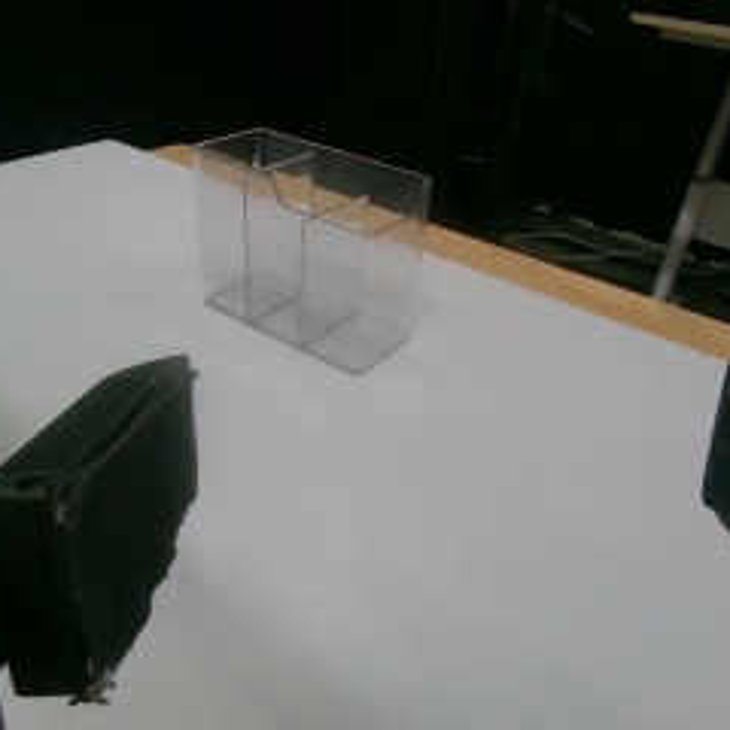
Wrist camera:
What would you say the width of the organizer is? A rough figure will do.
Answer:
I'd estimate 0.13 m.
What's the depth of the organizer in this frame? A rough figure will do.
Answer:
0.34 m or so.
